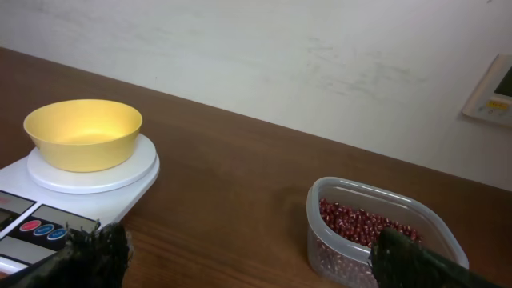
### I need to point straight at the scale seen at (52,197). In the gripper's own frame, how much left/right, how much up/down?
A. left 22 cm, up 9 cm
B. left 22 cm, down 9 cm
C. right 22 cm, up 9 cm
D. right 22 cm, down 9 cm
B

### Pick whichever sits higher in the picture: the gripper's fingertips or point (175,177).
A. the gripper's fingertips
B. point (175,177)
B

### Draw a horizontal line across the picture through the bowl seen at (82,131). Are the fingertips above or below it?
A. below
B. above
A

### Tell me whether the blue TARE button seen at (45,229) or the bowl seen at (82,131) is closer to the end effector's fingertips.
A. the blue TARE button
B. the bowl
A

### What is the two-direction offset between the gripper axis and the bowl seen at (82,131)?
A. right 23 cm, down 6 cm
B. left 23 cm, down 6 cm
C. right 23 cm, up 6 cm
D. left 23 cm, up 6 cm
B

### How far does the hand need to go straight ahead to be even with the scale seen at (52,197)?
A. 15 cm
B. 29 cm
A

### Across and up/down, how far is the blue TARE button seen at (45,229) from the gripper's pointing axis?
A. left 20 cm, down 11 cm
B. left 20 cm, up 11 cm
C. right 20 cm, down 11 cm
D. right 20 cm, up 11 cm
A

